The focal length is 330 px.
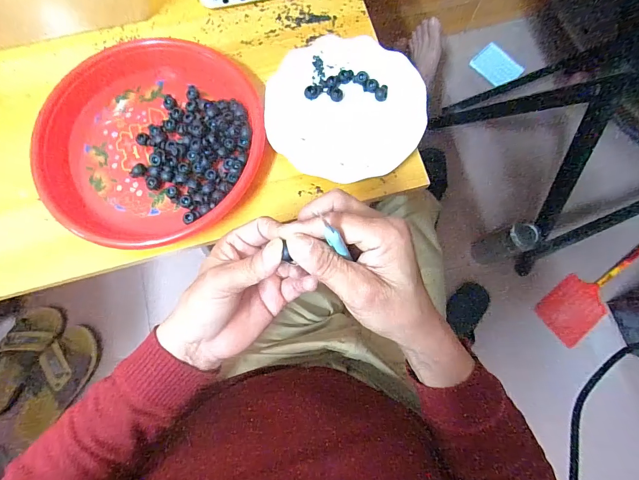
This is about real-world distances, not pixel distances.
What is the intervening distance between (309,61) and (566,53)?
0.793m

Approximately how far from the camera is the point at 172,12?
45.1 centimetres

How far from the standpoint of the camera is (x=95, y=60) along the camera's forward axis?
393mm

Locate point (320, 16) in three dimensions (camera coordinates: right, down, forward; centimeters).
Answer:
(0.1, -29.5, 44.2)

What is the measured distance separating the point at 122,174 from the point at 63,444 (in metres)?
0.274

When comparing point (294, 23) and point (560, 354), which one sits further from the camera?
point (560, 354)

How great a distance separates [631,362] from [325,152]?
3.191ft

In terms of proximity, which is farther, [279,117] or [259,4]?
[259,4]

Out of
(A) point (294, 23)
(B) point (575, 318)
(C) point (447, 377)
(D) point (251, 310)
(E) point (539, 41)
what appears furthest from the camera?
(E) point (539, 41)

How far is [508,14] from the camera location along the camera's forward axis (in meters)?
0.906

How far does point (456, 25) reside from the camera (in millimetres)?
971

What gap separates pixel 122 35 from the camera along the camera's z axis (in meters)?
0.440

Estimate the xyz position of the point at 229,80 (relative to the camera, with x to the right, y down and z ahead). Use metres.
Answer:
(-0.106, -0.188, 0.396)

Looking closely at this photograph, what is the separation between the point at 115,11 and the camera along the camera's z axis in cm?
44.3

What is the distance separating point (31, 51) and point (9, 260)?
277mm

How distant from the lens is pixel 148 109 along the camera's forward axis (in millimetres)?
412

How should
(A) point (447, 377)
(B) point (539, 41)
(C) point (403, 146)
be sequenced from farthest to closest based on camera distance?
(B) point (539, 41), (C) point (403, 146), (A) point (447, 377)

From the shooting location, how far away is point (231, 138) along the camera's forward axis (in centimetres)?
38.5

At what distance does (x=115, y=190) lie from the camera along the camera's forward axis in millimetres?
389

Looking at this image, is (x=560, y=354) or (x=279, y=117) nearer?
(x=279, y=117)

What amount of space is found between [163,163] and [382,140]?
0.830ft

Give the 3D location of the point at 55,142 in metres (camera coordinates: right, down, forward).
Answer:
(-0.304, -0.112, 0.385)

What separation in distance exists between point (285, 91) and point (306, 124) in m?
0.045
